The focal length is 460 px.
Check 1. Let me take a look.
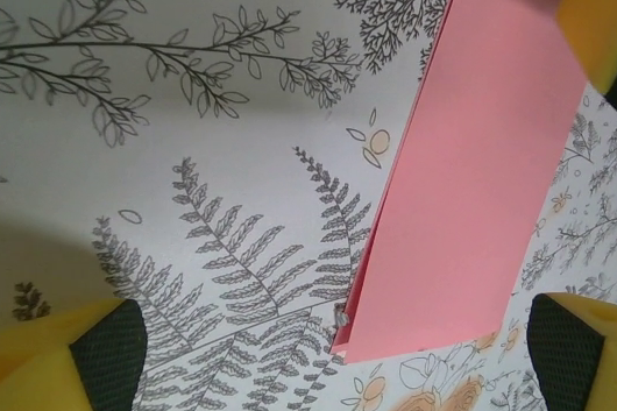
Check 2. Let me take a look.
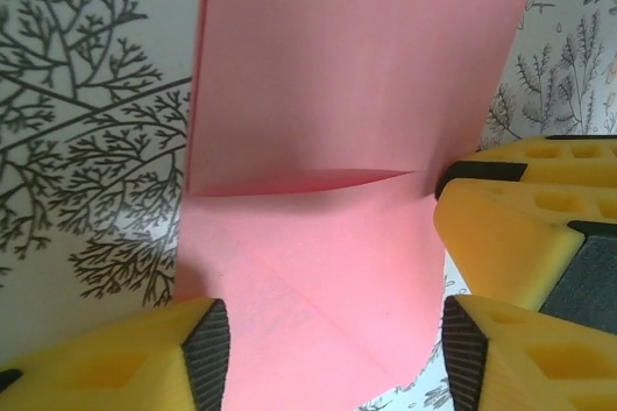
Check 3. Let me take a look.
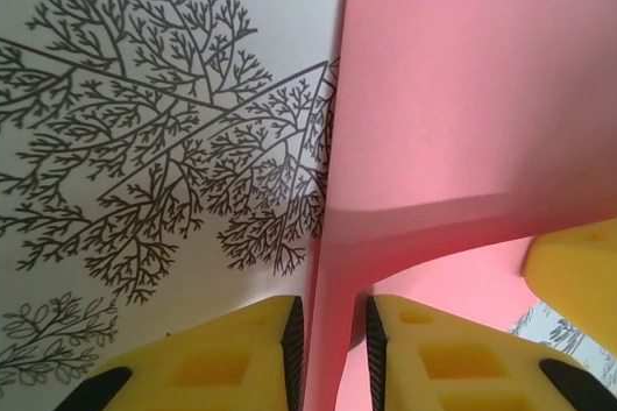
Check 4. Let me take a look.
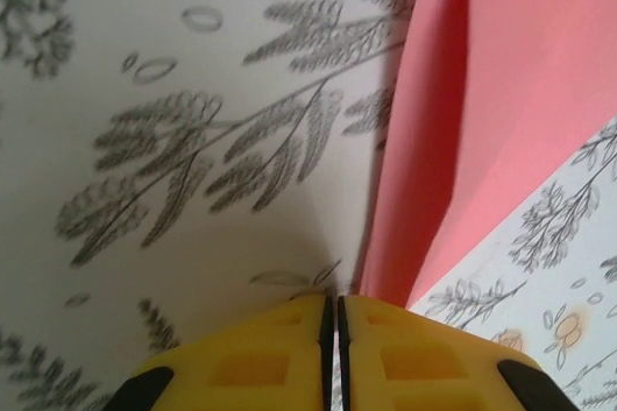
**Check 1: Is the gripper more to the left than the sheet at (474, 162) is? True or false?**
True

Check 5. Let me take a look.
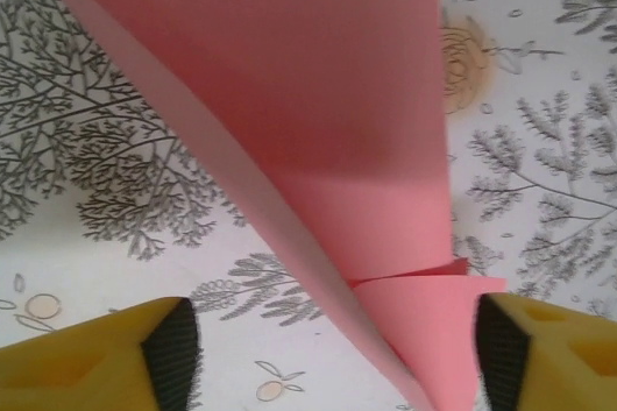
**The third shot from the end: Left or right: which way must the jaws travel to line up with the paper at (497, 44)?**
right

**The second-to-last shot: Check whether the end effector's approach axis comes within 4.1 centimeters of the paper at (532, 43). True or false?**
False

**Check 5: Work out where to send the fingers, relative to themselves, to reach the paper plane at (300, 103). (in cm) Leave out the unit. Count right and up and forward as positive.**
(-0.8, 3.4, 3.5)

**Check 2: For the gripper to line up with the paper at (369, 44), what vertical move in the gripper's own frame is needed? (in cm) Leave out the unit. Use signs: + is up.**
4.9

